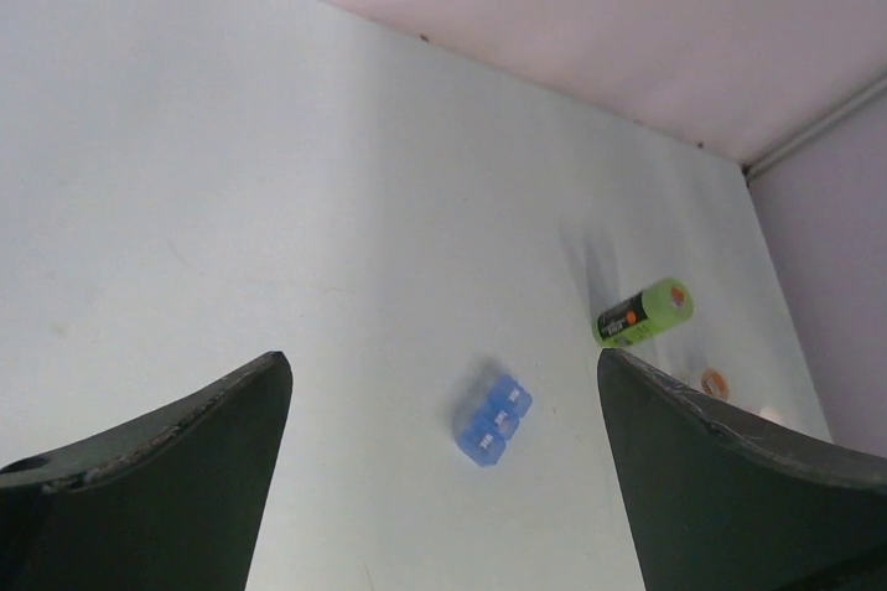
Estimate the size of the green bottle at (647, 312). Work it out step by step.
Actual size ≈ 11.3 cm
Edges: (596, 338), (688, 292)
Size in the image = √((688 − 596)² + (338 − 292)²) = 103 px
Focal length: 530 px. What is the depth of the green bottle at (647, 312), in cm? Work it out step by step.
Depth = focal length × actual size / size in the image = 530 × 11.3 / 103 = 58.1 cm
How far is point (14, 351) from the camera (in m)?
0.37
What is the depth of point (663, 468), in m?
0.10
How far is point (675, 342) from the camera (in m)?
0.69
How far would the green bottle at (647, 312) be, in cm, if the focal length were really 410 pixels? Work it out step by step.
Depth = focal length × actual size / size in the image = 410 × 11.3 / 103 = 45.0 cm
